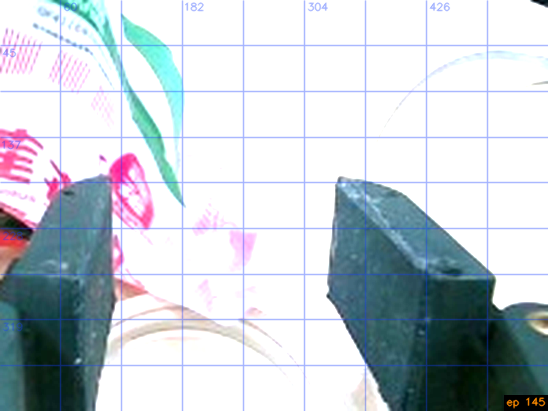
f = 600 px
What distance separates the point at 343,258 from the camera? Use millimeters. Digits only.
101
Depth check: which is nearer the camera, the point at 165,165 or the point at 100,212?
point at 100,212
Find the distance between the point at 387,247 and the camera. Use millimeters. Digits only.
86
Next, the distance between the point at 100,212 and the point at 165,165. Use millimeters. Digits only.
61
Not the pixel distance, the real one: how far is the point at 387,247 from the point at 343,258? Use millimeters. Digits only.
16
